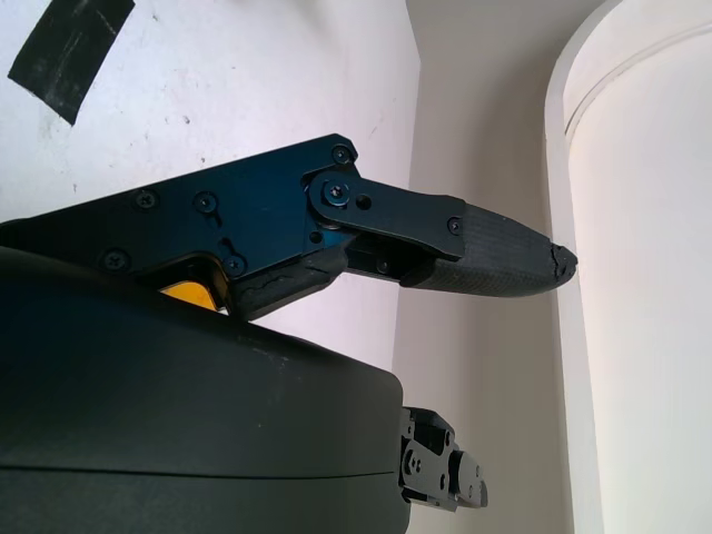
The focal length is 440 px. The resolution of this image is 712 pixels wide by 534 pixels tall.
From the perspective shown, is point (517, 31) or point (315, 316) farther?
point (517, 31)

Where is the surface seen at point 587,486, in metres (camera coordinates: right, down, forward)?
(0.289, 0.284, 0.563)

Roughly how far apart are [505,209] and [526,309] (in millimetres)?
225

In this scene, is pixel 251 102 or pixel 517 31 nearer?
pixel 251 102

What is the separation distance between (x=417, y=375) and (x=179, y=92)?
1.715ft

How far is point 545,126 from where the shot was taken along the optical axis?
0.880 meters

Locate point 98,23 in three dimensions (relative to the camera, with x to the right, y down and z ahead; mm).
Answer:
(-131, -120, 213)

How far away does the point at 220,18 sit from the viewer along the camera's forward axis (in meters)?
0.303

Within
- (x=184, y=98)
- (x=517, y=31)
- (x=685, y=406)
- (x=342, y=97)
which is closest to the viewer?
(x=184, y=98)

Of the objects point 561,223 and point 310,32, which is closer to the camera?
point 310,32

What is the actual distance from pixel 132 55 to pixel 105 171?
6.8 cm

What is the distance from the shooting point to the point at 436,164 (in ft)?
2.876

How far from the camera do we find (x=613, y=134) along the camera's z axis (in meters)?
1.078

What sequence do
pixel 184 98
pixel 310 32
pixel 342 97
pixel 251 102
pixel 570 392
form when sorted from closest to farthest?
pixel 184 98 < pixel 251 102 < pixel 310 32 < pixel 342 97 < pixel 570 392

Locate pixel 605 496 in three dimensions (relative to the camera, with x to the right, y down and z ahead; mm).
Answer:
(389, 370, 701)

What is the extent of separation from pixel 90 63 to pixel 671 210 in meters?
1.060

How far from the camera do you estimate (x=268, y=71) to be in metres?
0.362

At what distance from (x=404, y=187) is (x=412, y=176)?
0.067 meters

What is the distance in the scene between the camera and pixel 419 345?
0.686 metres

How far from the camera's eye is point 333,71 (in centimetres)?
49.2

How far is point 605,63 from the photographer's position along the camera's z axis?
1.151 meters

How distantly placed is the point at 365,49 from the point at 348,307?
356mm

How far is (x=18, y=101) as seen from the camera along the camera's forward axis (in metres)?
0.178
